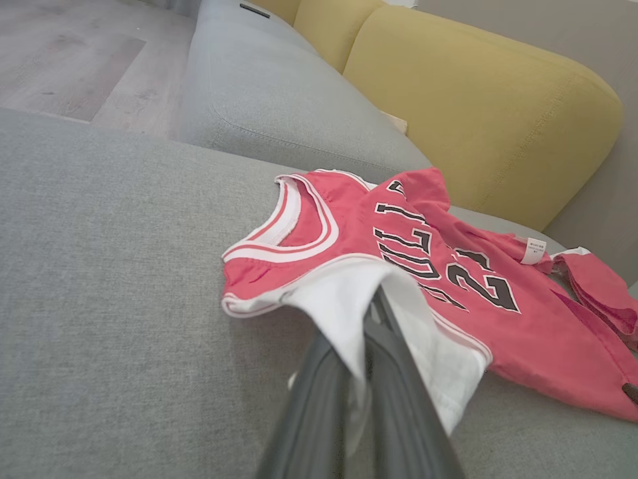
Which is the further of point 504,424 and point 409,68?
point 409,68

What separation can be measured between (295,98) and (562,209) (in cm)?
75.4

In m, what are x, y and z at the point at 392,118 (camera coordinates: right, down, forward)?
(0.241, -0.398, 1.059)

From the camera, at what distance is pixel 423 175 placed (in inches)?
14.06

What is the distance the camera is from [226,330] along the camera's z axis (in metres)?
0.182

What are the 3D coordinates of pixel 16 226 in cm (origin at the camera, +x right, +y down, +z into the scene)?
(-16.9, -0.7, 19.4)

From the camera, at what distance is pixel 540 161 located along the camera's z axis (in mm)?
674

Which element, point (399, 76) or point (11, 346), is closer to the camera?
point (11, 346)

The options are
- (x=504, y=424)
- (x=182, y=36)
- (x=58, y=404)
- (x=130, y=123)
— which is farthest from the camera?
(x=182, y=36)

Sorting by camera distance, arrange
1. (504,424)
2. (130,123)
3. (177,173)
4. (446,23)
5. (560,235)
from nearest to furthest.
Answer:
(504,424) < (177,173) < (560,235) < (446,23) < (130,123)

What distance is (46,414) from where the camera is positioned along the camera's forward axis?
130 millimetres

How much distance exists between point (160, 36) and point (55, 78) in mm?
1208

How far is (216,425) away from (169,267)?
0.099 m

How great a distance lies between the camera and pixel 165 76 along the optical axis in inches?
63.12

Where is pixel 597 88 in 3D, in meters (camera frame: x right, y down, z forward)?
(0.581, -0.320, 0.616)

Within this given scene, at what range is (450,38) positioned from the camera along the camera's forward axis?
3.042ft

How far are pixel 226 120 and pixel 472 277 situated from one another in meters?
0.466

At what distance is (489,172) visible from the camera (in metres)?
0.718

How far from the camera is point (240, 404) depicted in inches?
6.08

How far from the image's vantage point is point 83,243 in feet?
0.652

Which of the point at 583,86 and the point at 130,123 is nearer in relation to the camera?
the point at 583,86

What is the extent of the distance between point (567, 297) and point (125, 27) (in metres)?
2.582

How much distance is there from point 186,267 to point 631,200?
0.952m
